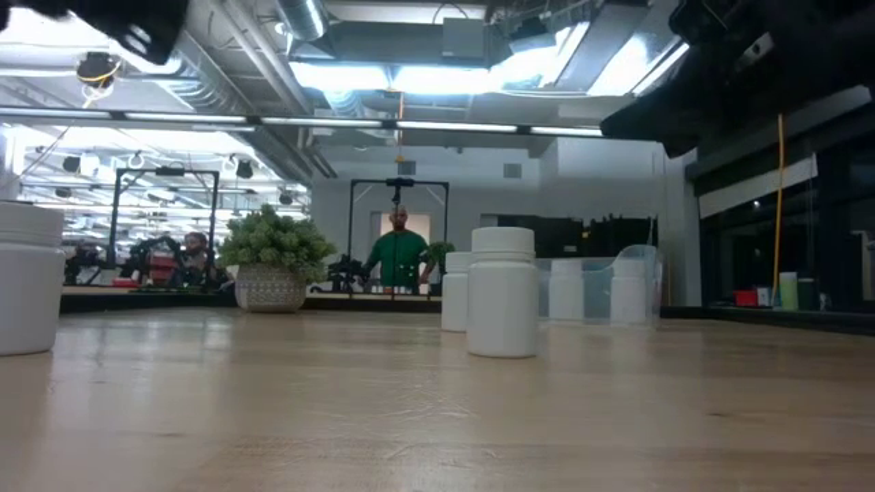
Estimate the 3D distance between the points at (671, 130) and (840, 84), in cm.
11.8
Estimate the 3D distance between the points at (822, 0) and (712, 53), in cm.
7.2
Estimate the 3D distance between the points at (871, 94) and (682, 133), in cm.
15.2
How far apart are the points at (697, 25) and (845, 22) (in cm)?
9.0
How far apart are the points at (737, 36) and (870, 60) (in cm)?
9.0
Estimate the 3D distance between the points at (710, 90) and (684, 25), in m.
0.09
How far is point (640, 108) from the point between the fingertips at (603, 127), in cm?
2.9
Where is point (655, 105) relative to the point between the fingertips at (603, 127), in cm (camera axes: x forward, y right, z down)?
-1.8, 3.2, -1.1
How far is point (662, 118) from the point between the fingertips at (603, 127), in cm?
4.1
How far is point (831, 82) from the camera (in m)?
0.32
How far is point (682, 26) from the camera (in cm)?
36.2
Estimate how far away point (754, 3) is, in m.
0.26
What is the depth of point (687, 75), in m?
0.32
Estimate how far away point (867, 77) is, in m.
0.32
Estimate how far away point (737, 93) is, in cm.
30.5
